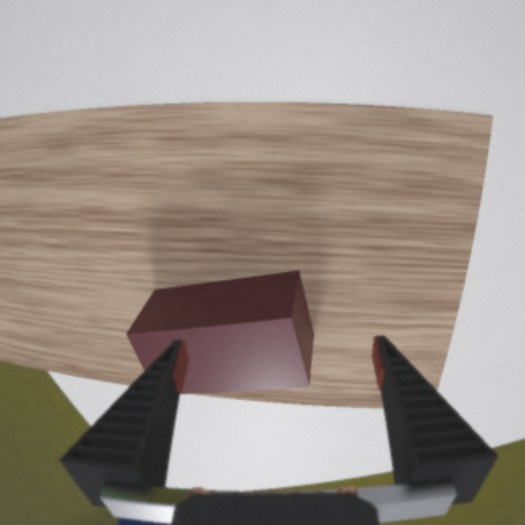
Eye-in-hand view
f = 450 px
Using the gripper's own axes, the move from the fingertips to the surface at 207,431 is 6.8 cm to the left, 20.8 cm down and 11.2 cm forward.
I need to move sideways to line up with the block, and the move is 2.8 cm to the left.
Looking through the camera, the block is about 23.6 cm away.
